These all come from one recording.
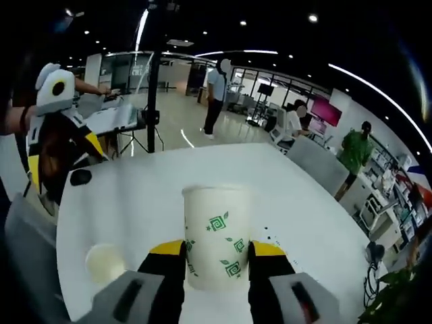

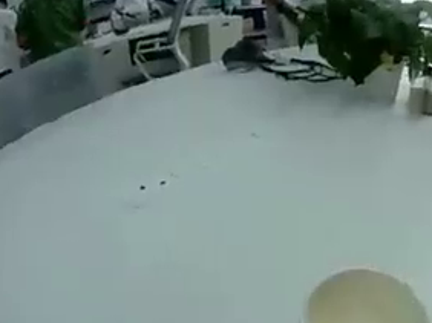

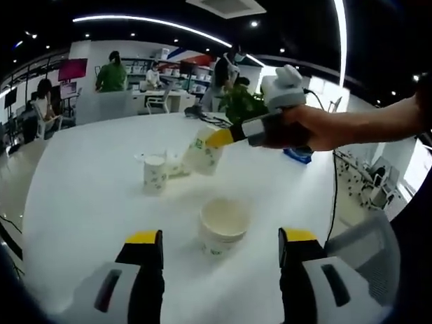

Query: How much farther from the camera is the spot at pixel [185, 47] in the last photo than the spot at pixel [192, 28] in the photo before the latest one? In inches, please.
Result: 56.8 inches
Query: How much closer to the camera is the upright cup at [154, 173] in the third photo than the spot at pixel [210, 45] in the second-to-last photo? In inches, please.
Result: 106.6 inches
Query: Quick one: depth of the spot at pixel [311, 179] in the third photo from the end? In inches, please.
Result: 28.8 inches
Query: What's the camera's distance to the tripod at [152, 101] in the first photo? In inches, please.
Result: 19.0 inches
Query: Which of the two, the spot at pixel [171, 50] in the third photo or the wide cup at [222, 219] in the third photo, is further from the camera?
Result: the spot at pixel [171, 50] in the third photo
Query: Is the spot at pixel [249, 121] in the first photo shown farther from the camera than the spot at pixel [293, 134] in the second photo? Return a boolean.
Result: true
